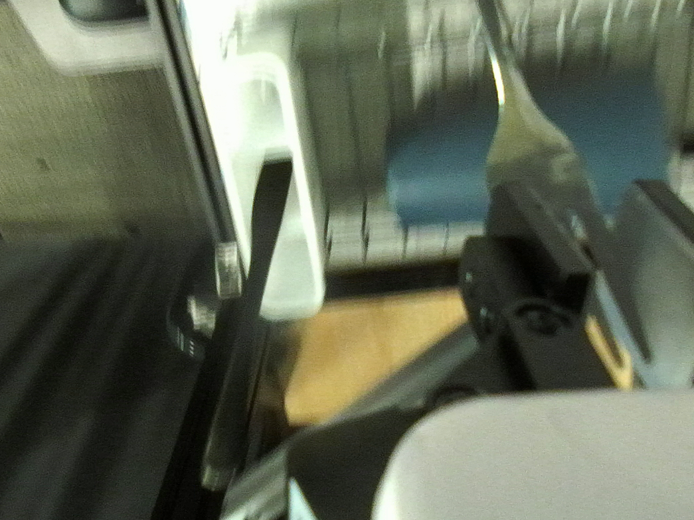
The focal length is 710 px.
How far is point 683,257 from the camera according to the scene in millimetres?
136

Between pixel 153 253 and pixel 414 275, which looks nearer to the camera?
pixel 414 275

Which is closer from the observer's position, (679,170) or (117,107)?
(679,170)

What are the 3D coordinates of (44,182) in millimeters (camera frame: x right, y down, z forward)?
(-660, -170, 1515)

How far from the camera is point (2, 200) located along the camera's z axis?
1.541 meters

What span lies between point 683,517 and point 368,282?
0.502 m

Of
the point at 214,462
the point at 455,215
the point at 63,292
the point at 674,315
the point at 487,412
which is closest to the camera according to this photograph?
the point at 487,412

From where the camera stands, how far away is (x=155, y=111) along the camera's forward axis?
1.419 m

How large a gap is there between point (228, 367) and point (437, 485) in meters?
0.374

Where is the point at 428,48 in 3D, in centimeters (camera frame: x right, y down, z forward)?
(5.2, -13.8, 46.5)

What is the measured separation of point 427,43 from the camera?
1.522 feet

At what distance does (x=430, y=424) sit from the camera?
0.274 ft

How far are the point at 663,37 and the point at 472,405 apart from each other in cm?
44.7

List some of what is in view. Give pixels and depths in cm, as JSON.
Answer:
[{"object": "silvery utensil", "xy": [532, 144], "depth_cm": 17.2}]

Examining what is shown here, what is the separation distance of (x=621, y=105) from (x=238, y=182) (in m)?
0.251

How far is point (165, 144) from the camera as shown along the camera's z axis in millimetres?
1457

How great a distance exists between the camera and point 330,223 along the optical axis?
54.3 cm

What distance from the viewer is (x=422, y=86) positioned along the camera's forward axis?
1.577 ft
